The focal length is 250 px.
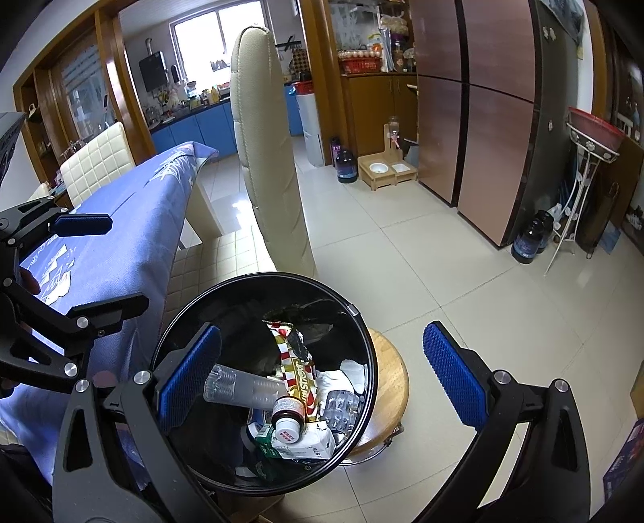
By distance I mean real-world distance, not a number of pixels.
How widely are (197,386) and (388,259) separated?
3.875 feet

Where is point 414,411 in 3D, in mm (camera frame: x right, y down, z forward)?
(314, 517, 677)

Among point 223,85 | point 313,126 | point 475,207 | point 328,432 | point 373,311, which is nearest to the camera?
point 328,432

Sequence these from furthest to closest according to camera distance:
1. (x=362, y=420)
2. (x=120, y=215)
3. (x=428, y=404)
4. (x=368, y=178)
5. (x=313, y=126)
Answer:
(x=313, y=126) → (x=368, y=178) → (x=428, y=404) → (x=120, y=215) → (x=362, y=420)

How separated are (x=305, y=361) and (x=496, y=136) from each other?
1.213 m

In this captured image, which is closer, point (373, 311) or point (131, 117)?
point (373, 311)

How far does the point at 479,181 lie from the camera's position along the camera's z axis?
1075mm

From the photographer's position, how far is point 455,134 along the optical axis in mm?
1109

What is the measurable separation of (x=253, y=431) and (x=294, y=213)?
36.6 centimetres

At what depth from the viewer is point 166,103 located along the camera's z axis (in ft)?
8.156

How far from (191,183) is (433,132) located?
4.534ft

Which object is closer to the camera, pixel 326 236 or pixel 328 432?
pixel 328 432

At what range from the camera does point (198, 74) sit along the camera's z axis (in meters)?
2.397

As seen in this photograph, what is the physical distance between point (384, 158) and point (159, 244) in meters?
1.806

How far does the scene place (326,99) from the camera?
67.15 inches

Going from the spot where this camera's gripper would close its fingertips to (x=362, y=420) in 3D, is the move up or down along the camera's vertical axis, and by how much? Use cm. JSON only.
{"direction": "down", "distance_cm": 7.7}

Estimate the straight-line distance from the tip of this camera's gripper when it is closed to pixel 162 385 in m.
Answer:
0.087

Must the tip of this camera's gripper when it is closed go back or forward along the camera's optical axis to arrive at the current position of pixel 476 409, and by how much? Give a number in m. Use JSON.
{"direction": "back", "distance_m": 0.072}

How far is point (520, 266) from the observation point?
1.004 m

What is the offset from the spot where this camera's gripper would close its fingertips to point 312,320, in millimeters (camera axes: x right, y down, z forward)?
(-12, 37, 158)

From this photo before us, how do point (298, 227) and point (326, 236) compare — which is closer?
point (298, 227)

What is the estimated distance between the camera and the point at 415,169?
5.550 feet

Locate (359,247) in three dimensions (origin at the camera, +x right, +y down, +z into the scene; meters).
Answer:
(0.198, -0.055, 1.290)

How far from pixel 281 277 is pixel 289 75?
345.2 cm

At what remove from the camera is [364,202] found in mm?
1580

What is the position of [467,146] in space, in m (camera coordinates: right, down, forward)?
(0.776, -0.594, 1.062)

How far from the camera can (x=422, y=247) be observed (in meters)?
1.218
